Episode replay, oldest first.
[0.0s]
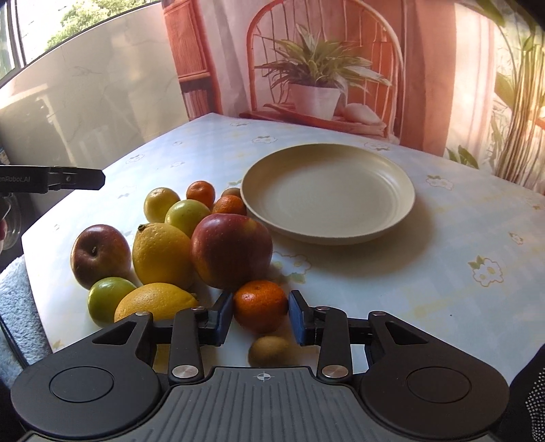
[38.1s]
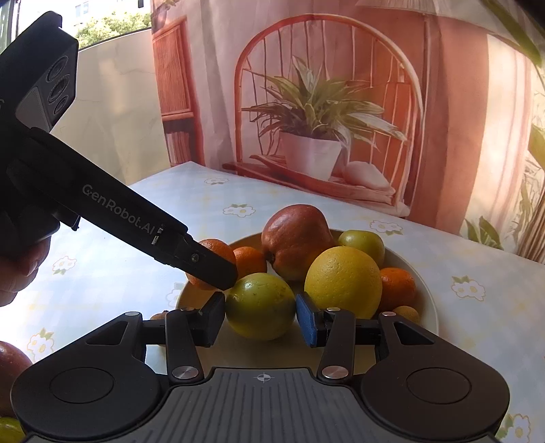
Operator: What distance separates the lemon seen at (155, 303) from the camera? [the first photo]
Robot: 149 mm.
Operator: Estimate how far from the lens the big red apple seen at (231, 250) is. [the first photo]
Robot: 173 mm.
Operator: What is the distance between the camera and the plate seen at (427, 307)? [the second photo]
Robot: 158 mm.
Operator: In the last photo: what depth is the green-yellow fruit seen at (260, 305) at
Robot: 128 mm.
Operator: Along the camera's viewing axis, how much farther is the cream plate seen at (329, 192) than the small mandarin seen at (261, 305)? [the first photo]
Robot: 157 mm.
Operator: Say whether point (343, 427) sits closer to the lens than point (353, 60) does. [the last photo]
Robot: Yes.
